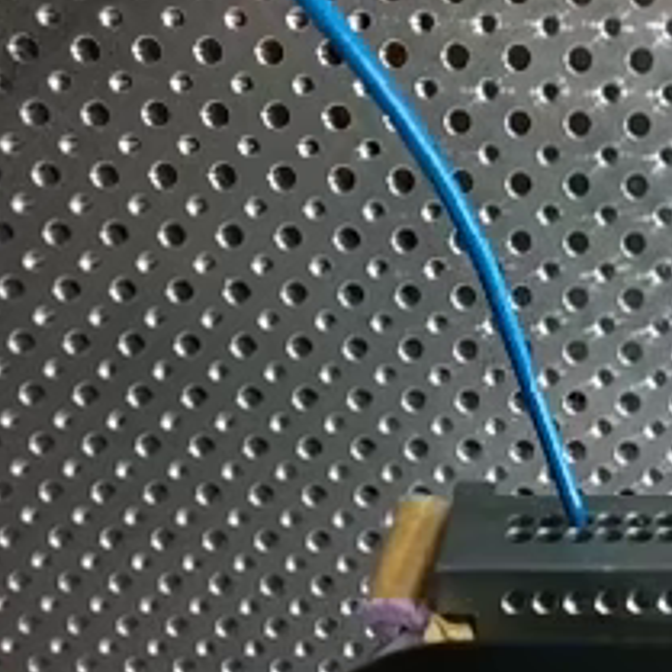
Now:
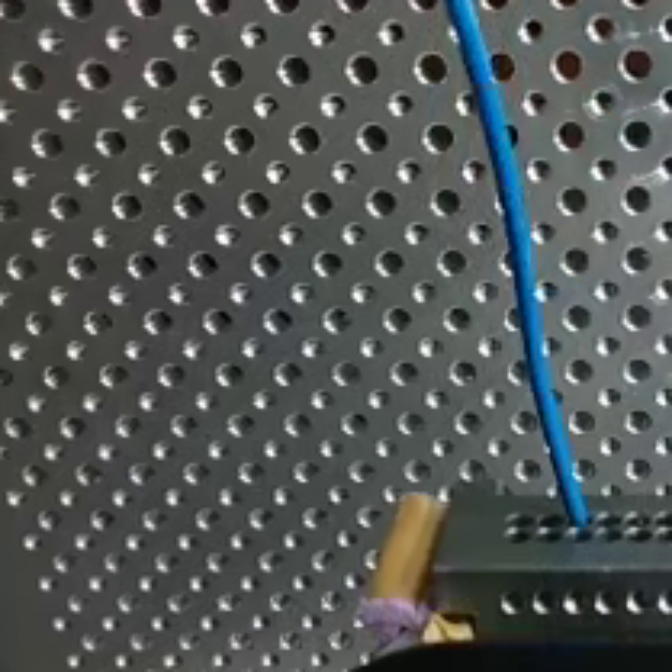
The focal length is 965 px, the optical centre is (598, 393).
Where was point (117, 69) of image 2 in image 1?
[18, 487]
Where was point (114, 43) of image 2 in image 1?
[17, 470]
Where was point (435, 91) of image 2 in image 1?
[266, 509]
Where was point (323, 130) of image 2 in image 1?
[177, 532]
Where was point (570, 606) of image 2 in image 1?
moved
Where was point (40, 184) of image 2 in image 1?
out of view
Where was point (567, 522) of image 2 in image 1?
on the gripper
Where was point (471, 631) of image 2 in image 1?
moved
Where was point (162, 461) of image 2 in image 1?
out of view
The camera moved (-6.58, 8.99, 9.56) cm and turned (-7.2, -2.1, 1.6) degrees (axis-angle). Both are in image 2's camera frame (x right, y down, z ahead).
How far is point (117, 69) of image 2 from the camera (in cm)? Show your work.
Same point in image 1: (18, 487)
Lens distortion: small
Corrected for the turn = (18, 487) rotated by (7.2, 2.1, -1.6) degrees = (69, 380)
Disparity in y = 380 - 69 = 311 px
Pixels from centre = 380 - 393 = -13 px
Depth = (focal length × move down - pixels from centre × move ahead) / disparity = (965 × 8.99 - (-13) × 9.56) / 311 = (8675.35 - (-124.28)) / 311 = 8799.63 / 311 = 28.3 cm
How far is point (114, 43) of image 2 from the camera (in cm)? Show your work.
Same point in image 1: (17, 470)
Lens distortion: small
Corrected for the turn = (17, 470) rotated by (7.2, 2.1, -1.6) degrees = (67, 364)
Disparity in y = 364 - 43 = 321 px
Pixels from centre = 364 - 393 = -29 px
Depth = (focal length × move down - pixels from centre × move ahead) / disparity = (965 × 8.99 - (-29) × 9.56) / 321 = (8675.35 - (-277.24)) / 321 = 8952.59 / 321 = 27.9 cm
